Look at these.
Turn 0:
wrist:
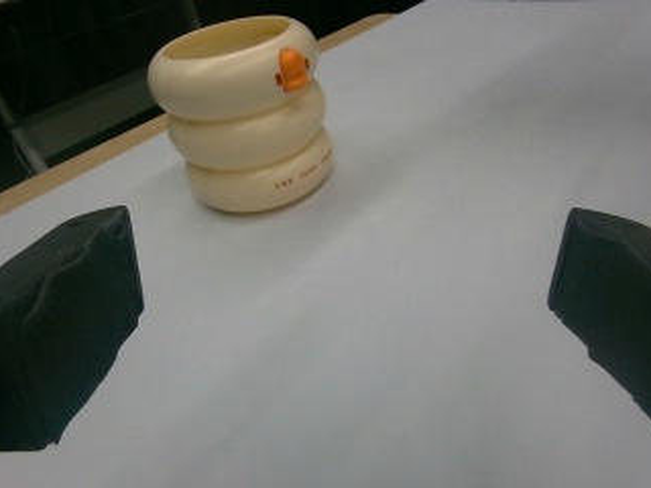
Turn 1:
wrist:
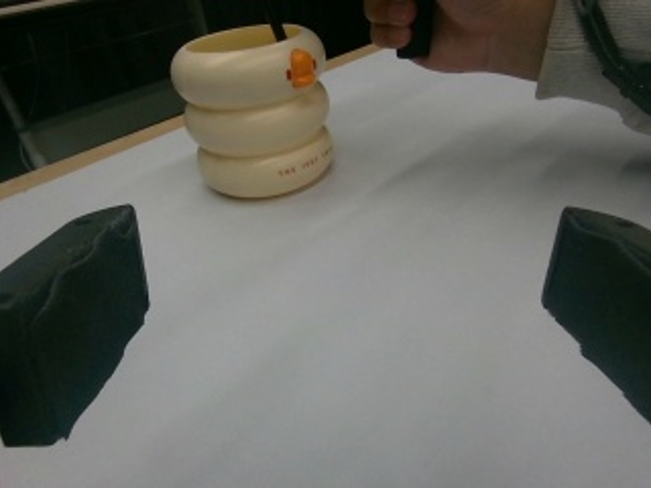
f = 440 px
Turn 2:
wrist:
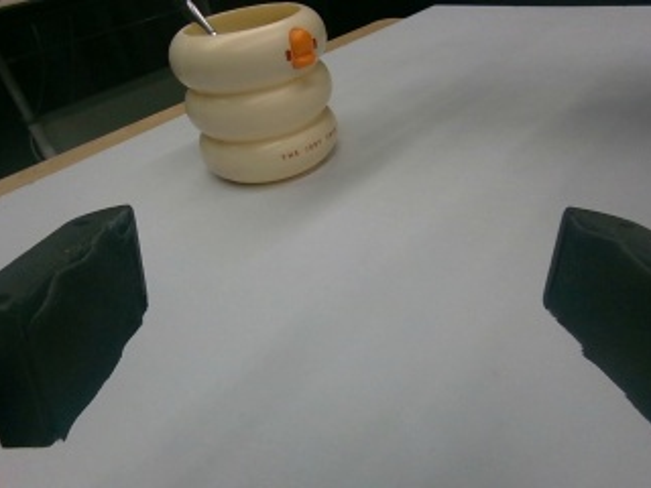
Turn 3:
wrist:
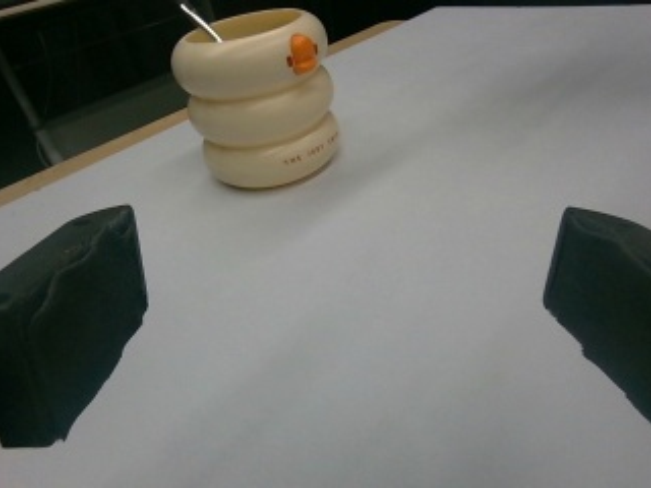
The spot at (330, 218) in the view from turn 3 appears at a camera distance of 27 centimetres.
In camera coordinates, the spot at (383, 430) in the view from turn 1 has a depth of 16 centimetres.
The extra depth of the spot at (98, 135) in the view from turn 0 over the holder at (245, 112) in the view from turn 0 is 141 centimetres.
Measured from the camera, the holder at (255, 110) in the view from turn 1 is 27 centimetres away.
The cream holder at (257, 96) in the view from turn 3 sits 27 centimetres from the camera.
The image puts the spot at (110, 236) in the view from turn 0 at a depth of 8 centimetres.
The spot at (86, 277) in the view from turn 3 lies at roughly 8 centimetres from the camera.
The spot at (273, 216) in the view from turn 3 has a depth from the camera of 28 centimetres.
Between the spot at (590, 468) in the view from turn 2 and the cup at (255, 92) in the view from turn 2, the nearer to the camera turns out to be the spot at (590, 468) in the view from turn 2.
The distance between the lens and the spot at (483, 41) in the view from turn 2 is 51 centimetres.
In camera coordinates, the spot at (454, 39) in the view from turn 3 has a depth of 53 centimetres.
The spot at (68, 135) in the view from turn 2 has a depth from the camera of 157 centimetres.
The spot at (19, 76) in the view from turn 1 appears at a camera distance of 143 centimetres.
